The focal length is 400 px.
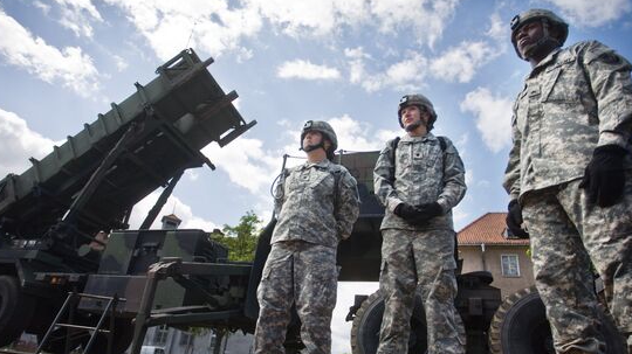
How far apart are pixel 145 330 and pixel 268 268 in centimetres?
196

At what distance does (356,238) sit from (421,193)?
6.71 feet

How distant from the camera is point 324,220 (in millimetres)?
2926

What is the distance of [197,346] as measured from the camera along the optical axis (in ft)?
92.7

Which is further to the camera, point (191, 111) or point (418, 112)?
point (191, 111)

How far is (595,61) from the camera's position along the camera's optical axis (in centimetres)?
179

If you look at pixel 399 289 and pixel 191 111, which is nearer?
pixel 399 289

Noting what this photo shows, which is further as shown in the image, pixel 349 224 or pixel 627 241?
pixel 349 224

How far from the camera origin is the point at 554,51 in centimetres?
206

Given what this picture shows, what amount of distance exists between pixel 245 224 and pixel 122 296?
40.2ft

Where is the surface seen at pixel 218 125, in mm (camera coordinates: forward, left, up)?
(7491, 1804, 955)

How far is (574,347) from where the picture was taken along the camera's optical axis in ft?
4.96

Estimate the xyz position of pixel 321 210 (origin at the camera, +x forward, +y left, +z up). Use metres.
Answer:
(2.96, -0.04, -0.25)

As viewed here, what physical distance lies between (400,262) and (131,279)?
3.93 m

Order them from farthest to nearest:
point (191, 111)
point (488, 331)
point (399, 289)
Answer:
point (191, 111) > point (488, 331) > point (399, 289)

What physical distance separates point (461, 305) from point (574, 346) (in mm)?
2488

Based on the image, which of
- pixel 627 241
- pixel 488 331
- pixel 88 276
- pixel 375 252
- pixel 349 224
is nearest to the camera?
pixel 627 241

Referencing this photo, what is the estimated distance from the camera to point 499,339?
3554 millimetres

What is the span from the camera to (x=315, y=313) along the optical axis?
254 cm

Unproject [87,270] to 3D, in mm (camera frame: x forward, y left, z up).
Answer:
(6814, 3767, -1539)

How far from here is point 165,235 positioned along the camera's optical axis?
5.50 meters

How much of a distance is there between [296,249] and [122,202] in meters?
5.81

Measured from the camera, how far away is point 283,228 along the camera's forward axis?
9.55ft
